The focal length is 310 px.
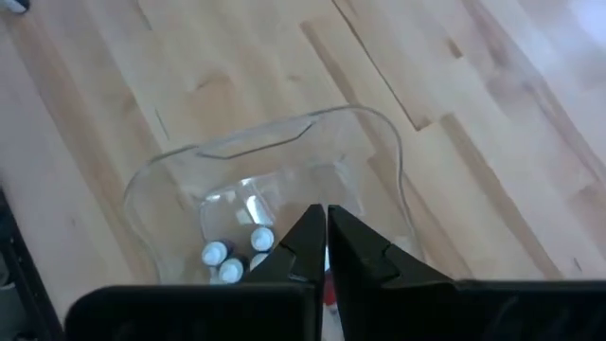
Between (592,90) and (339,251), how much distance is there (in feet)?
1.230

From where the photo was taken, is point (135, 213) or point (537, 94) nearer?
point (135, 213)

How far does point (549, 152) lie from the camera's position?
29.9cm

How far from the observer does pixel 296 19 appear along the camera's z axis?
0.313 metres

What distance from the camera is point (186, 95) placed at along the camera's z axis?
0.296m

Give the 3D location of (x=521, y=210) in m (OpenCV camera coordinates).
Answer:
(0.208, 0.040, 0.289)

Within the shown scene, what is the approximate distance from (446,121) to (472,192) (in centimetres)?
7.2

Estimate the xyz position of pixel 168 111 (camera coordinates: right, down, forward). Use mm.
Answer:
(-127, -55, 293)

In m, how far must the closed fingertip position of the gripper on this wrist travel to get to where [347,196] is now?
0.180

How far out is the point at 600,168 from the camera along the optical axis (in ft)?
0.977

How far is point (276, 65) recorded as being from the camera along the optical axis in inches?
11.96

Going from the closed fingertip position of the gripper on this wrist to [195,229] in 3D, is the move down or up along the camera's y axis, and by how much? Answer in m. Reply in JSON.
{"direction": "down", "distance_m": 0.036}

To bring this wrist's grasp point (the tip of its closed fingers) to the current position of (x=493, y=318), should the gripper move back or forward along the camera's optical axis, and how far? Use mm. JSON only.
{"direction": "back", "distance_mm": 73}

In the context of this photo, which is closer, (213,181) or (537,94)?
(213,181)

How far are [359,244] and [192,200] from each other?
234mm

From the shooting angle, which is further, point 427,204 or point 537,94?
point 537,94

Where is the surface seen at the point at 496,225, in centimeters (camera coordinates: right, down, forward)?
(18.3, 5.4, 28.6)

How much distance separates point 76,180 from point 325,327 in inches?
10.22

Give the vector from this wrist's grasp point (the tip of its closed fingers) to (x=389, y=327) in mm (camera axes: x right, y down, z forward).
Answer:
(6, 11, -52)

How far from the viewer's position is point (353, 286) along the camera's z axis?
78 millimetres

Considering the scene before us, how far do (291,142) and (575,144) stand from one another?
0.919ft

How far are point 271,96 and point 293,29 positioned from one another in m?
0.074

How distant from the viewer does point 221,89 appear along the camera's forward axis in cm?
29.8

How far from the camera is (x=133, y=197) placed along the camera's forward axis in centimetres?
27.9

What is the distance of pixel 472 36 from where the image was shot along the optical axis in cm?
31.6
